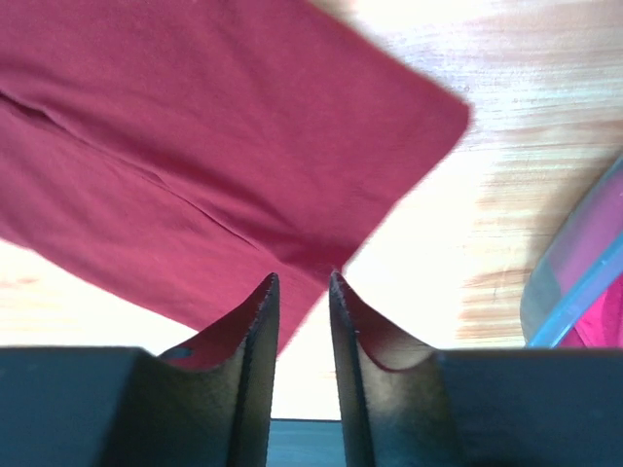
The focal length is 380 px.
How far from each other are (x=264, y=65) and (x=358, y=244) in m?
0.119

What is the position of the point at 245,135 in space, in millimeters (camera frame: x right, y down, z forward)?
(-34, -53, 209)

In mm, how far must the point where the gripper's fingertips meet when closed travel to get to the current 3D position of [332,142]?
92

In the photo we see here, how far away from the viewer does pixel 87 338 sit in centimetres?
32.2

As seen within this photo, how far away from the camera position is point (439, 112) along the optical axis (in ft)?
0.635

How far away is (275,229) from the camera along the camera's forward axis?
24.0 cm

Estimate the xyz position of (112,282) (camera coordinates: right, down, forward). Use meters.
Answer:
(-0.143, 0.037, 0.275)

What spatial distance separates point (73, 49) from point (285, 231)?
0.151 m

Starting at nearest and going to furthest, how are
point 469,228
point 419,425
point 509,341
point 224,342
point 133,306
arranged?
1. point 419,425
2. point 224,342
3. point 469,228
4. point 509,341
5. point 133,306

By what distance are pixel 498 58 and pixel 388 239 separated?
11.4 cm

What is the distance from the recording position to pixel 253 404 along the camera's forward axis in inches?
2.89

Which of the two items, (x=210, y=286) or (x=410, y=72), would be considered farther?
(x=210, y=286)

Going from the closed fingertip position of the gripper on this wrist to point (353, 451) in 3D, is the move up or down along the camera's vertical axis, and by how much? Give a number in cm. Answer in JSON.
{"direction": "down", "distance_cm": 2.3}

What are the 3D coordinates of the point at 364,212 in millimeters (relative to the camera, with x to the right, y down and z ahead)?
(35, -12, 230)

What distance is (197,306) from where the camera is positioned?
0.284 metres

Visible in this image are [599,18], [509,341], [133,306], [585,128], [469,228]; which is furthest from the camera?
[133,306]

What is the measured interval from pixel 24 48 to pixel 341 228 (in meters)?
0.198

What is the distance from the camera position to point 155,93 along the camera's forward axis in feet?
0.664

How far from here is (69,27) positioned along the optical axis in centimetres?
18.8

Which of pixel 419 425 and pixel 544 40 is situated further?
pixel 544 40

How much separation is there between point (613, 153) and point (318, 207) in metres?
0.160

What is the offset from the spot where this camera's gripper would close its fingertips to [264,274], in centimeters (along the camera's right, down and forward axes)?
(-2.9, 1.0, 11.3)

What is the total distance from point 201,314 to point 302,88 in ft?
0.604

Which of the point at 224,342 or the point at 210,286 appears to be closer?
the point at 224,342

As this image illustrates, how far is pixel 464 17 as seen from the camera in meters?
0.172

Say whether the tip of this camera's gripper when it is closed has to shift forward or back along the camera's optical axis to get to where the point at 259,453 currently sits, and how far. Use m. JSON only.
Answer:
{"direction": "back", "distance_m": 0.066}

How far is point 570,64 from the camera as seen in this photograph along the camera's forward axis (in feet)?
0.580
